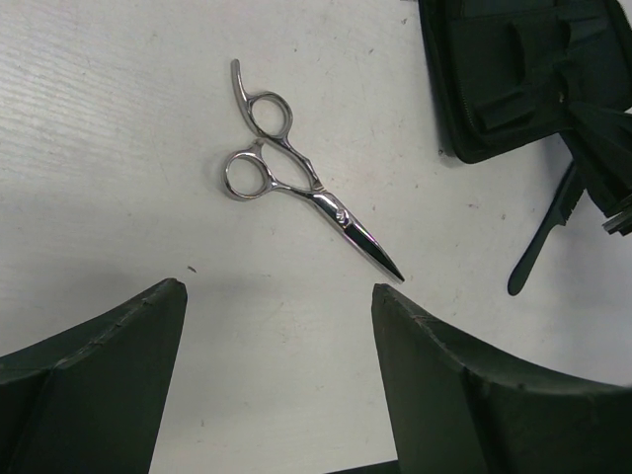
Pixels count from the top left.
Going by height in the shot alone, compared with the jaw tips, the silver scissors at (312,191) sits higher.
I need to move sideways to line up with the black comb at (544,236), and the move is 228 millimetres to the right.
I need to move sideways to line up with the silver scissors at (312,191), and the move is 16 millimetres to the right.
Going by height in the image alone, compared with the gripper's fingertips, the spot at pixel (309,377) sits lower.
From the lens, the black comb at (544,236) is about 376 millimetres away.
